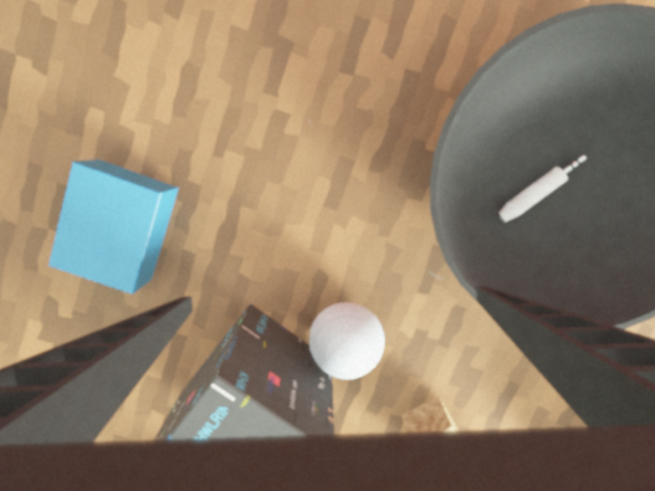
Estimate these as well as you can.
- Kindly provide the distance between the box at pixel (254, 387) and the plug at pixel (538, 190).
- 0.169 m.
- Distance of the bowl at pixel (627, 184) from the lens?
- 0.229 m.
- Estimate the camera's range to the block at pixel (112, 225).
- 0.216 m.
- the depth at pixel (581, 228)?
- 0.238 m.
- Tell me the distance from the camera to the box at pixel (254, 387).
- 0.184 m.
